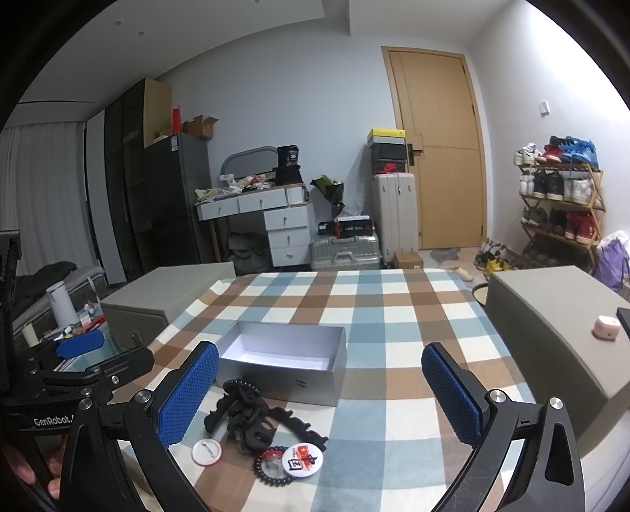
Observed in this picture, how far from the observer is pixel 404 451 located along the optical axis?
7.70 inches

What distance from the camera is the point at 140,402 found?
0.057 meters

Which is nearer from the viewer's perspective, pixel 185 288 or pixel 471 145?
pixel 185 288

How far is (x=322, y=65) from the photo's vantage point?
1680mm

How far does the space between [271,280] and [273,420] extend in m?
0.507

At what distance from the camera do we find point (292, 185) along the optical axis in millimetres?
1751

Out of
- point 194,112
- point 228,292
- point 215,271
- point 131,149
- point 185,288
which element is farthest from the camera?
point 194,112

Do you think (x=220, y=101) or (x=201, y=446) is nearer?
(x=201, y=446)

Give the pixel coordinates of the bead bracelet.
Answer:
(276, 467)

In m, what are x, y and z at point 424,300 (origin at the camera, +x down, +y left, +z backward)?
(0.061, -0.226, -0.500)

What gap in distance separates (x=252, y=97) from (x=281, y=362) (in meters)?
2.460

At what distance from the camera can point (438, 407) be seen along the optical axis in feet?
0.794

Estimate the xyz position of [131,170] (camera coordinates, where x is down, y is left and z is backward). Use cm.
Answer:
(-106.7, 198.3, -177.9)

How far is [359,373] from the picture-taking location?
0.327 meters

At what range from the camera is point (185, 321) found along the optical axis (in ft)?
1.693

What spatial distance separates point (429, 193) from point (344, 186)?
81.5 centimetres

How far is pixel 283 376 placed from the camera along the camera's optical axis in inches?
10.72

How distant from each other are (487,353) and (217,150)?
8.510 ft
